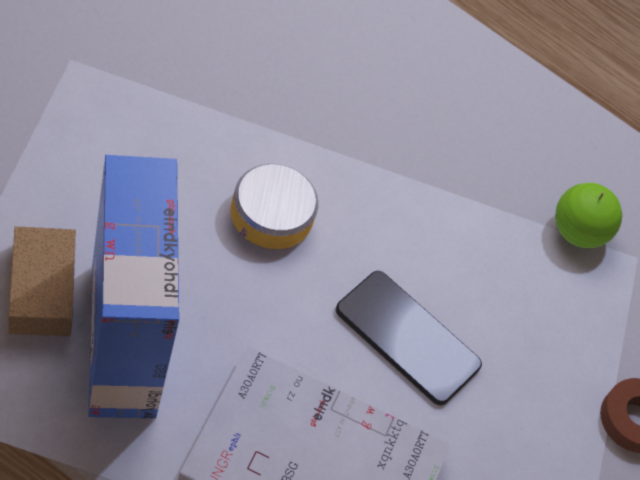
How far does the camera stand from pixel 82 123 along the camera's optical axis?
4.699ft

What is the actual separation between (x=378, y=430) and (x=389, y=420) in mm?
15

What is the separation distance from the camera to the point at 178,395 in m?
1.294

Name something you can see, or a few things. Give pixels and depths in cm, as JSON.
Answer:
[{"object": "phone", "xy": [409, 337], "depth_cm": 136.5}, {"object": "box", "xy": [134, 286], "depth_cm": 112.8}]

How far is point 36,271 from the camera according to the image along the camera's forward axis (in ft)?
4.245

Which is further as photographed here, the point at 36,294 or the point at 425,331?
the point at 425,331

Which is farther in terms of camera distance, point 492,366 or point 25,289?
point 492,366

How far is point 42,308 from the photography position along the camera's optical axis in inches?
50.21

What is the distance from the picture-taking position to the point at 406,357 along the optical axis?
1.353 metres

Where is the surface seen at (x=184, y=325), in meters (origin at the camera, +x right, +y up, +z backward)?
(-0.129, -0.081, -1.333)

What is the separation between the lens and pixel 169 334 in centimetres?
114.0

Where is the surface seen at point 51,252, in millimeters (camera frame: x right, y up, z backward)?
(-250, -12, -1307)

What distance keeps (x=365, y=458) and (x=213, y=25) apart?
528 mm

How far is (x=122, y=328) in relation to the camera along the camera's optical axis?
1126 mm

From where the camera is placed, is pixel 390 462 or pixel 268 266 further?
pixel 268 266

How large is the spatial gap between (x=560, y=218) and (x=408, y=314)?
7.79 inches

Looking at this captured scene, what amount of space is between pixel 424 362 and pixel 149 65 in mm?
435

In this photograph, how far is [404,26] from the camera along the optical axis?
1.589m
